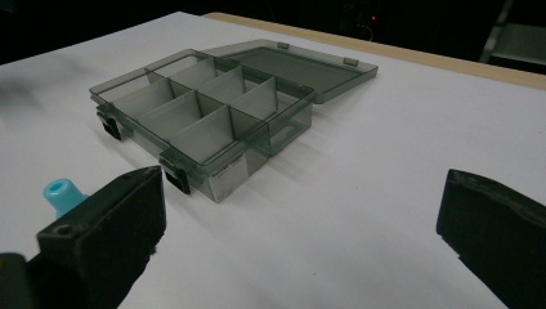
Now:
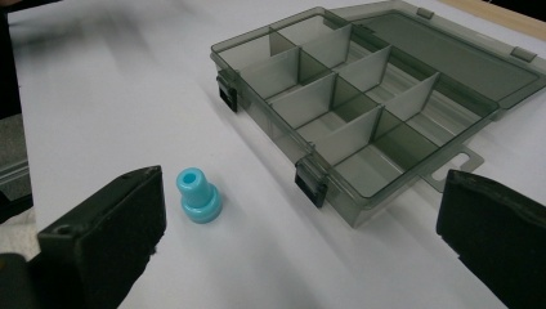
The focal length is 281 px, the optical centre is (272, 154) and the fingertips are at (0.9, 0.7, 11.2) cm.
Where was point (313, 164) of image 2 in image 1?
[169, 155]
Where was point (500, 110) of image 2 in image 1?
[315, 93]
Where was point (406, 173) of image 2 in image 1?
[239, 142]
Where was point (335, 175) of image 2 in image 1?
[184, 158]
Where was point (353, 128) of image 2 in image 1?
[206, 124]
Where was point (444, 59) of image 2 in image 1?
[292, 72]
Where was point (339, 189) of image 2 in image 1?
[193, 170]
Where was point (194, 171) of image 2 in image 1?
[62, 181]
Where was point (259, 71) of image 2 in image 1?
[131, 99]
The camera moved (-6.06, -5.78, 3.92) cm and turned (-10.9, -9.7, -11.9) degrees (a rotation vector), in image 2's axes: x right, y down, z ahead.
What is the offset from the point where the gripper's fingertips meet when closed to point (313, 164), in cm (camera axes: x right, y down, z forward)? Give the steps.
Match in image 1: (169, 155)
Lens distortion: small
Corrected for the turn = (169, 155) rotated by (10.9, 9.7, 11.9) degrees = (226, 86)
Disparity in x = 226 - 313 = -87 px
Pixels from centre = 226 - 272 = -46 px
Depth = (focal length · move right - pixels from centre · move ahead) / disparity = (281 · (-6.06) - (-46) · 3.92) / (-87) = (-1702.86 - (-180.32)) / (-87) = -1522.54 / (-87) = 17.5 cm
Right of the camera = (x - centre x) · depth / focal length = (313 - 272) · 17.5 / 281 = 2.6 cm
Down from the camera = (y - centre y) · depth / focal length = (164 - 154) · 17.5 / 281 = 0.6 cm
From the fingertips = (right, down, depth) - fingertips = (2.6, 0.6, 17.5) - (0.9, 0.7, 11.2) = (1.7, -0.1, 6.3) cm
Between the fingers? no
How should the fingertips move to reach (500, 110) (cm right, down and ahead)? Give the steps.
Match in image 1: (315, 93)
Lens distortion: small
Corrected for the turn = (315, 93) rotated by (10.9, 9.7, 11.9) degrees = (389, 47)
Disparity in x = 389 - 500 = -111 px
Pixels from centre = 389 - 272 = 117 px
Depth = (focal length · move right - pixels from centre · move ahead) / disparity = (281 · (-6.06) - 117 · 3.92) / (-111) = (-1702.86 - 458.64) / (-111) = -2161.5 / (-111) = 19.5 cm
Right of the camera ≈ 16.0 cm
Down from the camera ≈ -3.1 cm
From the fingertips = (right, down, depth) - fingertips = (16.0, -3.1, 19.5) - (0.9, 0.7, 11.2) = (15.1, -3.8, 8.3) cm
Between the fingers? no
